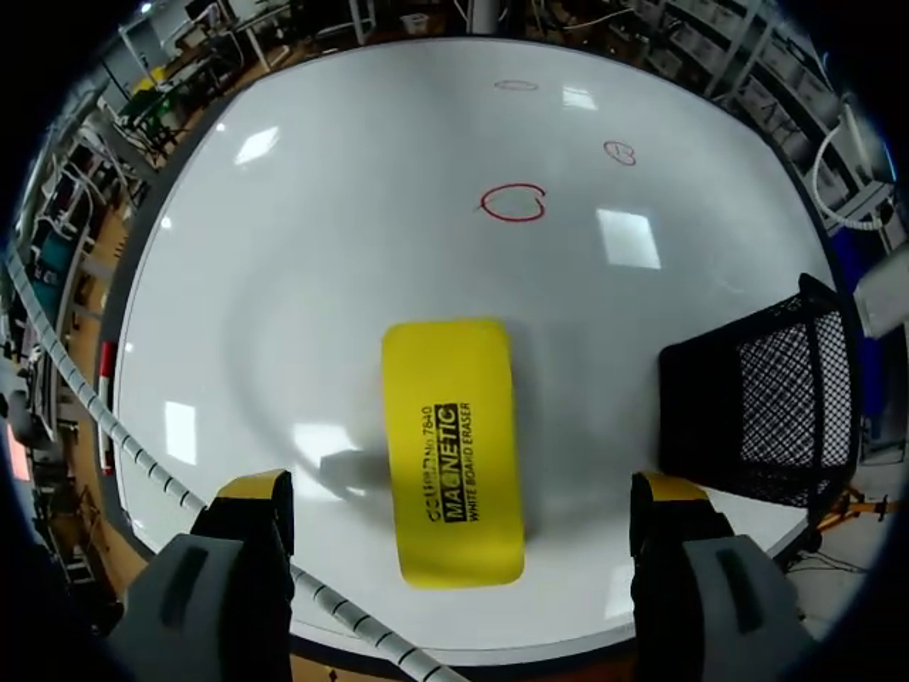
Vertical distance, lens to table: 13.7 cm
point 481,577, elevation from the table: 2.8 cm
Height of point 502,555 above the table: 2.7 cm
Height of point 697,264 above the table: 0.0 cm
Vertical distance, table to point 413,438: 2.7 cm
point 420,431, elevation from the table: 2.7 cm
